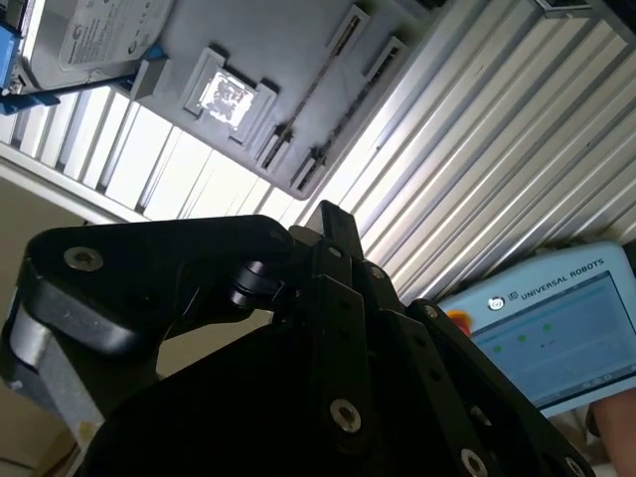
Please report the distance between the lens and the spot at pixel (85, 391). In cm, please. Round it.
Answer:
The image puts the spot at pixel (85, 391) at a depth of 6 cm.
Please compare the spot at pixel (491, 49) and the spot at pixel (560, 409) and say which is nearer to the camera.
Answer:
Of the spot at pixel (491, 49) and the spot at pixel (560, 409), the camera is closer to the spot at pixel (491, 49).
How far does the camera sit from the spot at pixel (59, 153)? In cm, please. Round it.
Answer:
The camera sees the spot at pixel (59, 153) at a depth of 36 cm.
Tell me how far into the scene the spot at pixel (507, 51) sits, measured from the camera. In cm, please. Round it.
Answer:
In camera coordinates, the spot at pixel (507, 51) has a depth of 31 cm.
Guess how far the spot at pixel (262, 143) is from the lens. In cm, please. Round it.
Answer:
The image puts the spot at pixel (262, 143) at a depth of 34 cm.
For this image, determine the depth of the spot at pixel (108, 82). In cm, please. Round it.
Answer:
The camera is separated from the spot at pixel (108, 82) by 27 cm.
